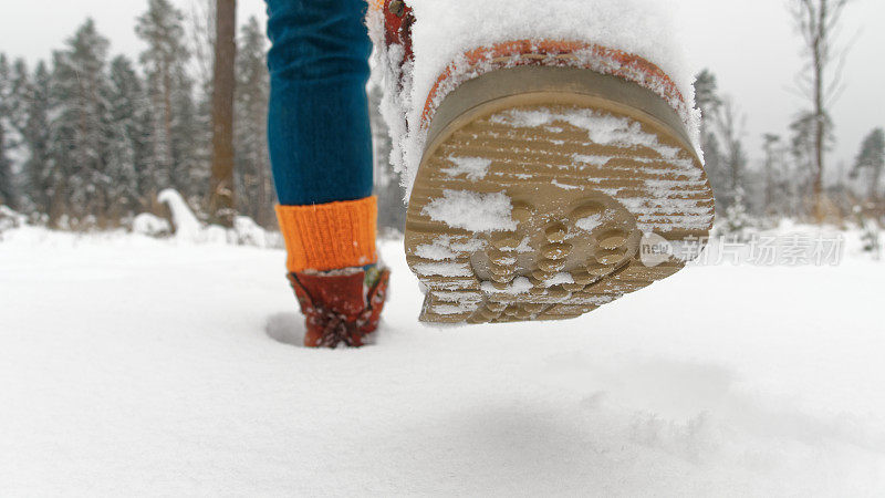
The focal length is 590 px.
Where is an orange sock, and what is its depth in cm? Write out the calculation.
Location: (330, 235)
Opposite edges: (284, 239), (376, 229)
Size in the image = √((376 − 284)² + (239 − 229)²) = 93 px
Actual size ≈ 11.0 cm
Depth = focal length × actual size ÷ size in the image = 590 × 11.0 ÷ 93 = 69.8 cm
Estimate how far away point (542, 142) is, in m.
0.398
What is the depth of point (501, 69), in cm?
40.4
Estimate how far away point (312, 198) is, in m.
0.686
